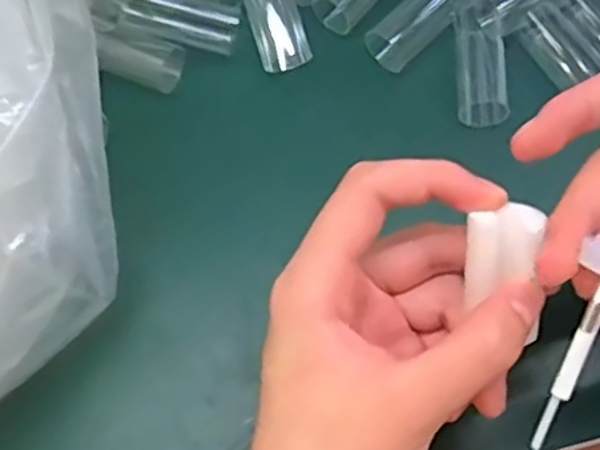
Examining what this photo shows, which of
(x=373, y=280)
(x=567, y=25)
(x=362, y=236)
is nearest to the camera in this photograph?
(x=362, y=236)

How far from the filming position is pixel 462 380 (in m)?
0.216

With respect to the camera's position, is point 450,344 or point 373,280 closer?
point 450,344

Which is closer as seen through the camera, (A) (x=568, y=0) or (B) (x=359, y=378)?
(B) (x=359, y=378)

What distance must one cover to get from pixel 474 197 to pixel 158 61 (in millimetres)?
161

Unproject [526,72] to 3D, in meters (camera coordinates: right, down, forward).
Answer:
(0.097, -0.065, 0.330)

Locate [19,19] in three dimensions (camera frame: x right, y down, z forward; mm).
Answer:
(-91, -67, 262)

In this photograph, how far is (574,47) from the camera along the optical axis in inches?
12.96

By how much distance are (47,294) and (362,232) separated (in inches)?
4.19

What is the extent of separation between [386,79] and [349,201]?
0.406ft

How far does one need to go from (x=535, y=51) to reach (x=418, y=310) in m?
0.141

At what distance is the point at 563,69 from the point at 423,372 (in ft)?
0.563

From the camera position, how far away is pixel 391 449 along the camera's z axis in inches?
8.72

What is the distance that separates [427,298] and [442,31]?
135 millimetres

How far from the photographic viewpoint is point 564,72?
1.076 feet

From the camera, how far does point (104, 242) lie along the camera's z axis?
284 millimetres

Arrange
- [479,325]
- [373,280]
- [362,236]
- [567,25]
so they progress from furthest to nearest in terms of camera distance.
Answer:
[567,25], [373,280], [362,236], [479,325]

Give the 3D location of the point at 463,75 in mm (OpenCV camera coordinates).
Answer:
(70, -64, 331)

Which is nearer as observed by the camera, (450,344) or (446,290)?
(450,344)

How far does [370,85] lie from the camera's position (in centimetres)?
34.6

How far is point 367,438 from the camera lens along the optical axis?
0.730 feet

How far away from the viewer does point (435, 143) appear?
13.58 inches

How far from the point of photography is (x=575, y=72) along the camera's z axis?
0.327 m
